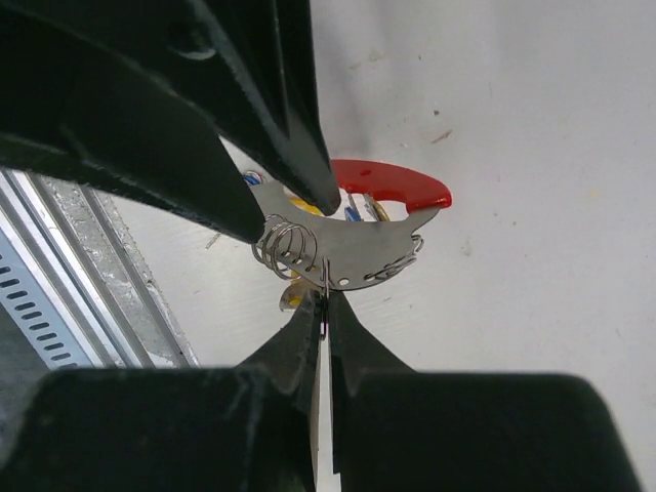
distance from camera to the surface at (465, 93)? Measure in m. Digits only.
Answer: 0.256
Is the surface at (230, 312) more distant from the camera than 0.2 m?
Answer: yes
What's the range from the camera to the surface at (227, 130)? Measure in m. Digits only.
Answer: 0.094
